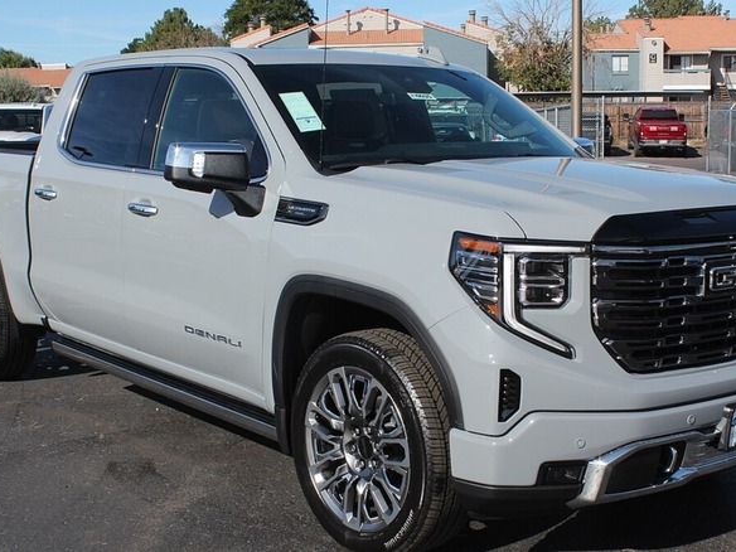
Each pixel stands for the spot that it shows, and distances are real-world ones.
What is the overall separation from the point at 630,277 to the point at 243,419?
1920 mm

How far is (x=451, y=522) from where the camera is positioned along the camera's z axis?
143 inches

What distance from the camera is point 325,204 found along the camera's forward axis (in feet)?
13.1

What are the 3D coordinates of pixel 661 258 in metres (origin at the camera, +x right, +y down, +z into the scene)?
(0.98, -0.06, 3.41)

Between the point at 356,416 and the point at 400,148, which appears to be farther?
the point at 400,148

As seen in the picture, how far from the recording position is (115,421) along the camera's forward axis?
5947 mm

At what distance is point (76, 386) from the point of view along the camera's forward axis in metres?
6.76

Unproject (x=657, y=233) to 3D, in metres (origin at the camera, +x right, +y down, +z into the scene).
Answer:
(0.97, -0.14, 3.41)

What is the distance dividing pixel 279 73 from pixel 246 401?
1.52 metres

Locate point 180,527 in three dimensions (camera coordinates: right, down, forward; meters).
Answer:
(-0.80, 1.07, 4.37)

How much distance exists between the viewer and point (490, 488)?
11.1 feet

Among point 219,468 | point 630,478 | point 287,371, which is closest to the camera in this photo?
point 630,478

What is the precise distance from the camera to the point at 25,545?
422 cm

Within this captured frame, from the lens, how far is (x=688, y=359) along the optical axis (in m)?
3.55

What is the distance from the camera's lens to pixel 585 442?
3351 mm

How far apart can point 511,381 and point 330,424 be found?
0.97 metres

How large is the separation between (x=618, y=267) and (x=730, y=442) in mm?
810

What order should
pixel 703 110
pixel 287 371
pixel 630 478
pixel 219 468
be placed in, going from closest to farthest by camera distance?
pixel 630 478 → pixel 287 371 → pixel 219 468 → pixel 703 110

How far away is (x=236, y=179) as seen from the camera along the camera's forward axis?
13.7ft

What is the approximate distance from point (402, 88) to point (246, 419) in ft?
5.94

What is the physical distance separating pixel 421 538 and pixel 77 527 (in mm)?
1618

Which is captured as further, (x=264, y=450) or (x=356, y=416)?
(x=264, y=450)

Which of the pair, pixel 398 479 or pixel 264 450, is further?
pixel 264 450
